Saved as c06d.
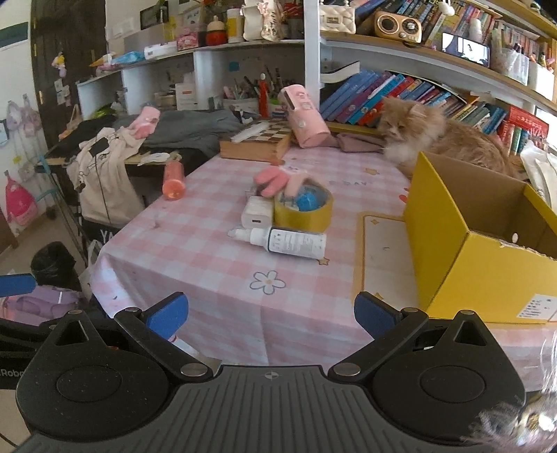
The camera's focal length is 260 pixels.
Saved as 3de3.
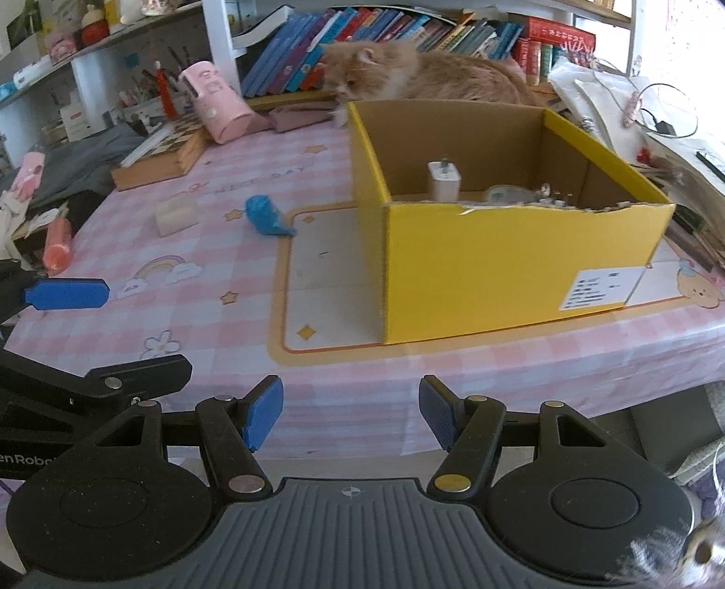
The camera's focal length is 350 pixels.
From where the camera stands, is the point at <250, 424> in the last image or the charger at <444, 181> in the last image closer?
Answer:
the point at <250, 424> in the last image
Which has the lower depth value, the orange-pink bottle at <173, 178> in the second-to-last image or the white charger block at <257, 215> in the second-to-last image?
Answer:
the white charger block
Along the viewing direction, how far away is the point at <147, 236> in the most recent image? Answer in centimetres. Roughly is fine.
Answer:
38 centimetres
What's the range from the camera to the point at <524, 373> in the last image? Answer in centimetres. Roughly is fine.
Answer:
24 centimetres
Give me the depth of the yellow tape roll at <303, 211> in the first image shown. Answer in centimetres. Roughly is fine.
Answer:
34 centimetres
